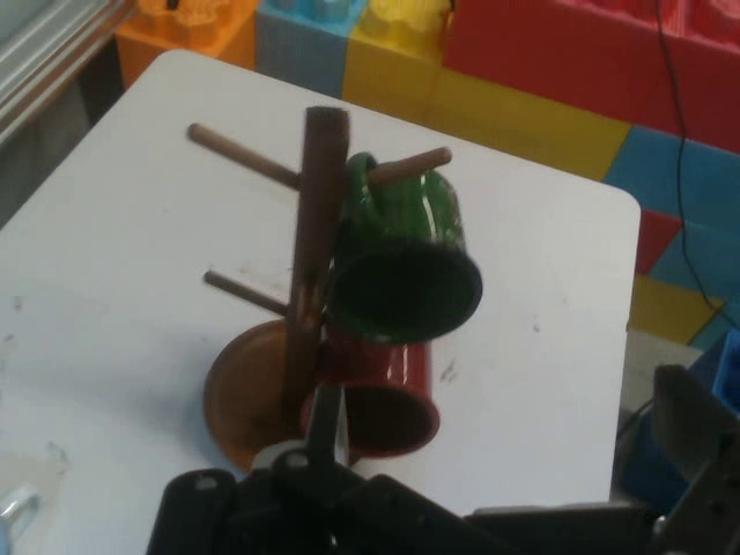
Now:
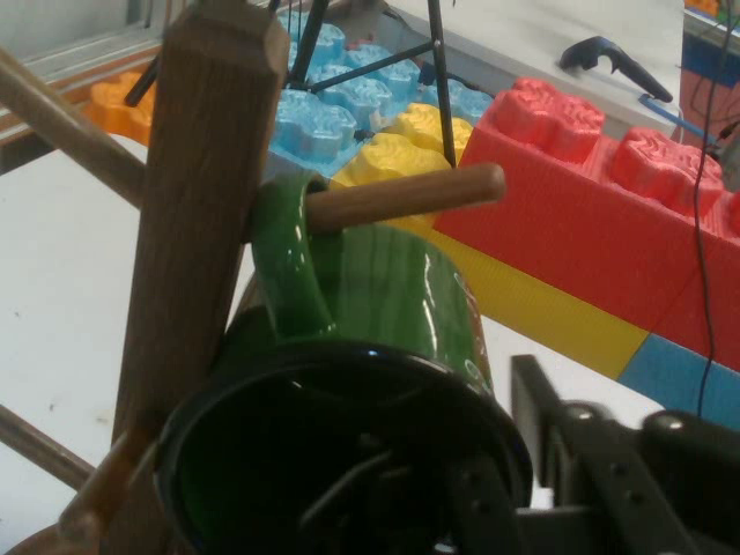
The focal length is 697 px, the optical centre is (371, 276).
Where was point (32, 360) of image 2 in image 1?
[187, 240]
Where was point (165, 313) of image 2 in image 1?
[313, 231]
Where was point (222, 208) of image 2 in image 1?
[333, 188]
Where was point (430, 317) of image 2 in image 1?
[429, 214]
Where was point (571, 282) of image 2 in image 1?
[563, 93]
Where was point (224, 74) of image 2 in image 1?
[330, 145]
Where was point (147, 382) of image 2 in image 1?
[307, 259]
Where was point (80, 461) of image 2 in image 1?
[272, 297]
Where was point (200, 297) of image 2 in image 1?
[327, 222]
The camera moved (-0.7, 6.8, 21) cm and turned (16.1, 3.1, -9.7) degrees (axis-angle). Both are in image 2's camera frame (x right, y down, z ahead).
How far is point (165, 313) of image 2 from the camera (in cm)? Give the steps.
Match in image 1: (313, 231)
Lens distortion: small
Without the rotation = (313, 231) rotated by (-16.1, -3.1, 9.7) degrees = (265, 416)
Disparity in y = 416 - 313 = 103 px
Pixels from centre = 416 - 276 = 140 px
Depth = (focal length * move down - pixels from centre * move ahead) / disparity = (697 * 6.8 - 140 * 21) / 103 = (4739.6 - 2940) / 103 = 1799.6 / 103 = 17.5 cm
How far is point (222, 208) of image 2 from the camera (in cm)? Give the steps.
Match in image 1: (333, 188)
Lens distortion: small
Without the rotation = (333, 188) rotated by (-16.1, -3.1, 9.7) degrees = (294, 376)
Disparity in y = 376 - 208 = 168 px
Pixels from centre = 376 - 276 = 100 px
Depth = (focal length * move down - pixels from centre * move ahead) / disparity = (697 * 6.8 - 100 * 21) / 168 = (4739.6 - 2100) / 168 = 2639.6 / 168 = 15.7 cm
